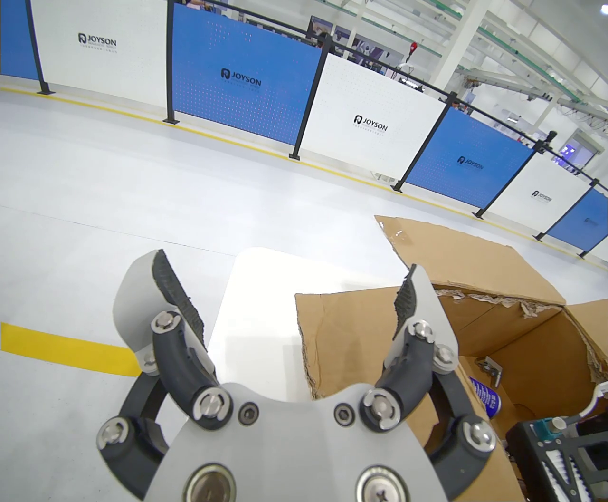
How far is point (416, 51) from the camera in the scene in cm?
489.2

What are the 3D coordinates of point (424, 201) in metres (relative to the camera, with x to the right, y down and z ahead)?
(1.871, -0.794, 3.241)

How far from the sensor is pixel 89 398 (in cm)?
68.3

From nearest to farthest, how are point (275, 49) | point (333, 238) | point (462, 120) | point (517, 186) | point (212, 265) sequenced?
point (212, 265)
point (333, 238)
point (275, 49)
point (462, 120)
point (517, 186)

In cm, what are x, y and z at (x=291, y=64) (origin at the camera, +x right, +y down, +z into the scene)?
(-3.6, -189.4, 216.7)

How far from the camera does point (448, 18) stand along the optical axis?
4.421m

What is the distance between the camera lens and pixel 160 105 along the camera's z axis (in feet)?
7.919

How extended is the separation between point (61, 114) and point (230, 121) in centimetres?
159.3

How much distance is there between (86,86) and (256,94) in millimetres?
1872

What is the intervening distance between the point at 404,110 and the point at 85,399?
10.935 ft

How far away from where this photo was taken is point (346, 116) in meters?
2.496

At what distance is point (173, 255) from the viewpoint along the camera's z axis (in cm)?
119.5

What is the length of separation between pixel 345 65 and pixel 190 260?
7.862 feet

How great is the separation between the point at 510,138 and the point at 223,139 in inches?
136.55

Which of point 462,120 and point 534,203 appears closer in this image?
point 462,120

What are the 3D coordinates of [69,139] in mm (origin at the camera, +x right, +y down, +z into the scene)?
(-1798, -932, 1665)

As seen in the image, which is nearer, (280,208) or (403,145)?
(280,208)

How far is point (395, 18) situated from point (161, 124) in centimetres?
584.6

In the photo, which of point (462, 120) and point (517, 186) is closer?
point (462, 120)

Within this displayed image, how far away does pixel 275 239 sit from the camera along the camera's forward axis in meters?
1.568

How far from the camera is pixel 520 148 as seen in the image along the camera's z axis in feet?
8.646

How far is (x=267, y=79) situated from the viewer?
2254 millimetres

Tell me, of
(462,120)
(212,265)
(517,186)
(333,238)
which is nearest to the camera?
(212,265)
